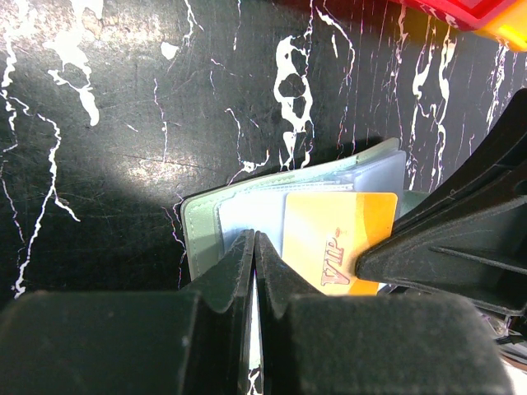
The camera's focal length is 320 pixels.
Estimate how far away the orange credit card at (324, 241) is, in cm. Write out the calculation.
Real span ~ 4.6 cm
Edge pixels: (283, 239), (373, 244)
Span in pixels = sqrt((373 - 283)**2 + (244 - 239)**2) = 90 px
Distance from the camera = focal length * real span / span in pixels = 320 * 4.6 / 90 = 16.4 cm
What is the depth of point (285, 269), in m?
0.10
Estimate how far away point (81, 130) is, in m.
0.10
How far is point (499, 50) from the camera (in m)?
0.31
